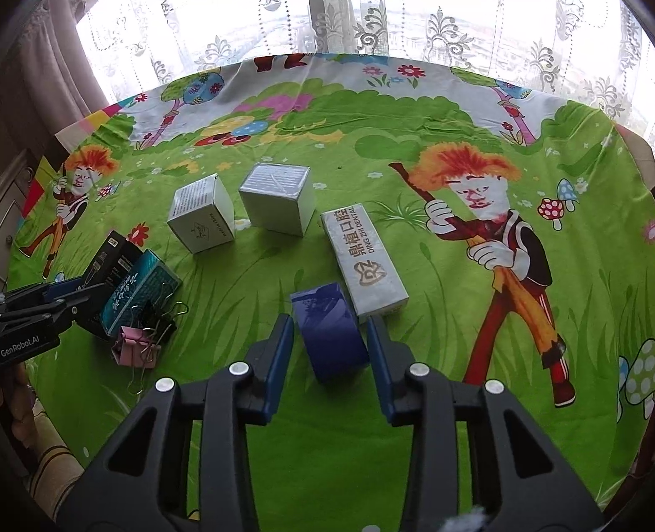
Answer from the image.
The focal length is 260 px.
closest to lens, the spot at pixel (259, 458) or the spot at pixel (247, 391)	The spot at pixel (247, 391).
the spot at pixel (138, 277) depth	0.142 m.
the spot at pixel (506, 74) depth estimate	0.269 m.
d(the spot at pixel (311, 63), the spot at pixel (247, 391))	0.461 m.
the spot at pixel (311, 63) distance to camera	0.332 m.
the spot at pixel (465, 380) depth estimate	0.120 m.
